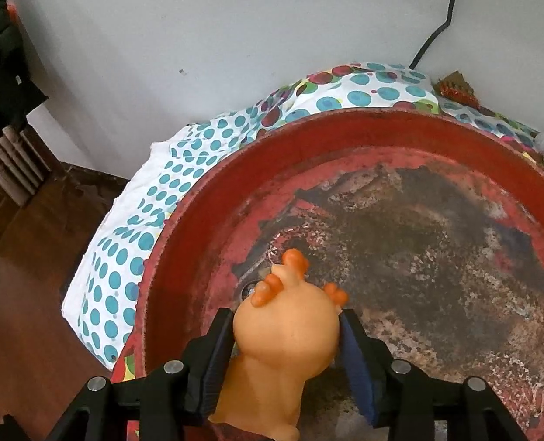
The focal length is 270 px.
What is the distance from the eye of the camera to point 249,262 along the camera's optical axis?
0.581ft

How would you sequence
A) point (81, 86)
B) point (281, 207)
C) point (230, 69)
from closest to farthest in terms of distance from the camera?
point (281, 207), point (230, 69), point (81, 86)

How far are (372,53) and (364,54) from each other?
0.043 feet

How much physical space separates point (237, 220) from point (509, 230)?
219 millimetres

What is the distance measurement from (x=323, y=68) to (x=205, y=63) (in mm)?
237

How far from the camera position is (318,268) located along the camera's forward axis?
0.545 ft

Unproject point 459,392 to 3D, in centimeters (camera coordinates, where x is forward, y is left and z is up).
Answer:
(5.5, -5.7, -5.1)

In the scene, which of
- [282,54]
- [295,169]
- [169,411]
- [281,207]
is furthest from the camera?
[282,54]

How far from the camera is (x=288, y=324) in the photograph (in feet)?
0.31

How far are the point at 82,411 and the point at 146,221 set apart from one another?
1.248 feet

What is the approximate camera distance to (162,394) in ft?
0.19

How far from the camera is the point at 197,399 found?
62mm

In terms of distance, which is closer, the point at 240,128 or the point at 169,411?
the point at 169,411

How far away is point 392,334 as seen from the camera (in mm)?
132

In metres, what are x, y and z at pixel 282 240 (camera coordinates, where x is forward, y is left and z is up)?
(0.184, -0.007, -0.013)

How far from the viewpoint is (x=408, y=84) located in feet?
0.83

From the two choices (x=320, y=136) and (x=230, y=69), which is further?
(x=230, y=69)

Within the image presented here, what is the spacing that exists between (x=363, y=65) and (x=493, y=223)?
0.24m

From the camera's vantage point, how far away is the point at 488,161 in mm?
179

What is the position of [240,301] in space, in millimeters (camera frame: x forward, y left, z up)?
(161, 20, -50)

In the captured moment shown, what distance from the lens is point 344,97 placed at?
9.89 inches

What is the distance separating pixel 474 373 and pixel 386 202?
135 millimetres

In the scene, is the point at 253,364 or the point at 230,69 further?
the point at 230,69
